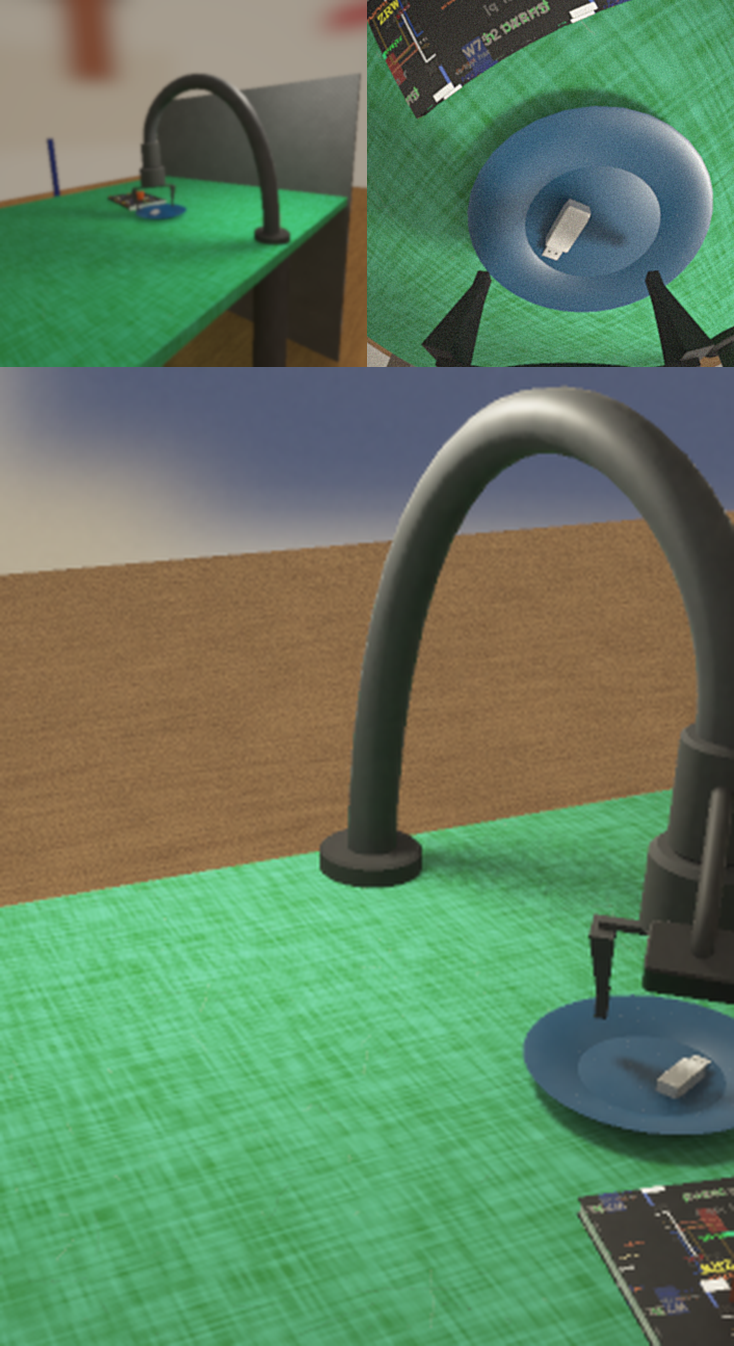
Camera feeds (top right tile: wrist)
How far do you reckon the plate at [620, 191] is from the plug at [565, 229]?
Approximately 0.043 meters.
Please report how much more distance separates the camera from the spot at pixel [419, 184] than from the spot at pixel [484, 93].
Approximately 0.029 meters.
Need depth of the plate at [620, 191] from the camera.
Approximately 0.147 meters.
What is the distance between the spot at pixel [549, 68] and the spot at pixel [659, 224], measured point to point?
Approximately 0.130 meters.
